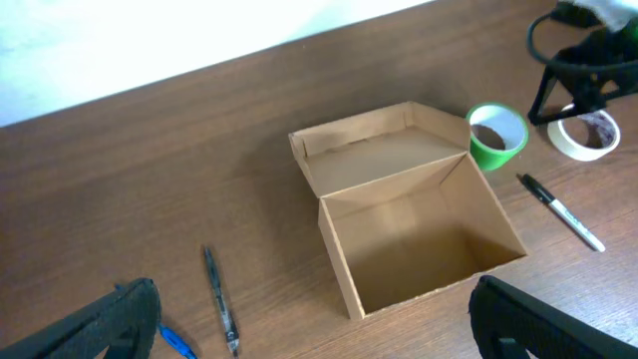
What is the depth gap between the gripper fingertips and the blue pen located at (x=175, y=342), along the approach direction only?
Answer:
Still 190 millimetres.
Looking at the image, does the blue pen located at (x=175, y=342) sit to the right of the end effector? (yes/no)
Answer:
no
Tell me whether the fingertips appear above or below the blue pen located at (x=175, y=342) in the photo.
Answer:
The fingertips appear above the blue pen located at (x=175, y=342) in the photo.
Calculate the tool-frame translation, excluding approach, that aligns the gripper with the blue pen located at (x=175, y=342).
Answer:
It's 174 millimetres left and 273 millimetres down in the gripper's frame.
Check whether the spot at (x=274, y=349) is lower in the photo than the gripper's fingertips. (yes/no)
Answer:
Yes.
